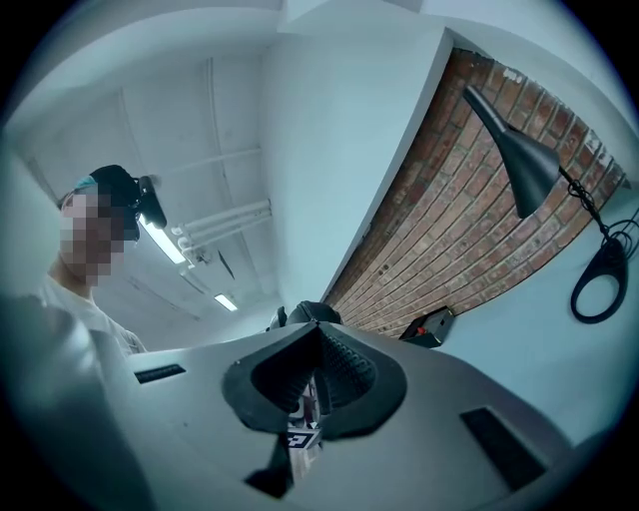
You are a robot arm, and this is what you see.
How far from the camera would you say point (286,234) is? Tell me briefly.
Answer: About 1.95 metres.
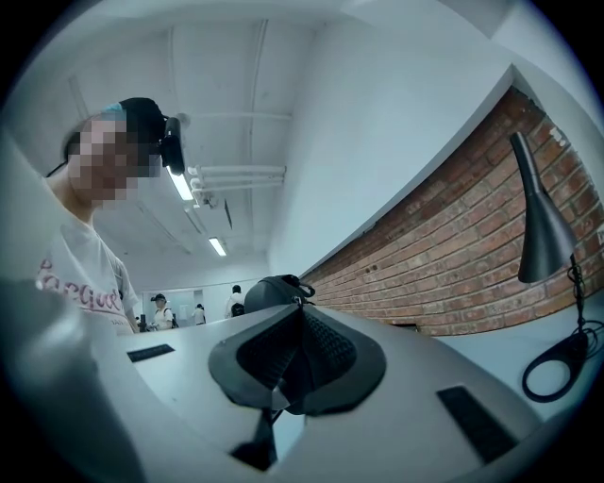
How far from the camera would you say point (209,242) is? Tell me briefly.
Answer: About 3.80 metres.
